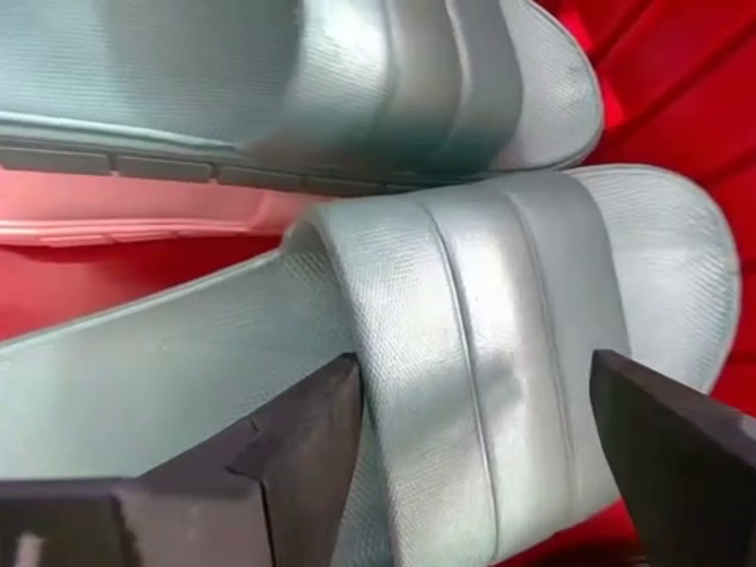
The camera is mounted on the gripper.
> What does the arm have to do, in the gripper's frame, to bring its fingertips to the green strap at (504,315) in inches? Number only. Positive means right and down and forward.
+0.2, -0.3, +0.5
